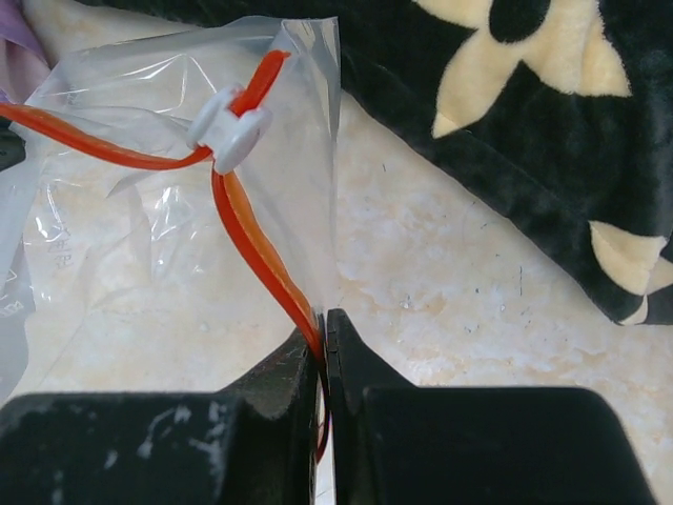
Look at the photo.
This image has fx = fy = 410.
Say the depth of point (627, 402). (Unit: millimeters)
=> 344
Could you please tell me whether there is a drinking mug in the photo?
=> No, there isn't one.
Quick one: depth of the white slider at (229, 126) in millimeters?
=> 96
What's the 3D distance the white slider at (229, 126) to point (430, 239) in millimeters?
=> 280
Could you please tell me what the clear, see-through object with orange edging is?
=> A plastic zipper bag
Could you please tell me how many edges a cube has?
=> Twelve edges
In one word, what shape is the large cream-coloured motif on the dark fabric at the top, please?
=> Flower
From this vantage point, how far off is point (529, 277) in millimeters?
=> 352
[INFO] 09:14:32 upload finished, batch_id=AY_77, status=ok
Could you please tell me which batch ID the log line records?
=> The batch ID is AY_77.
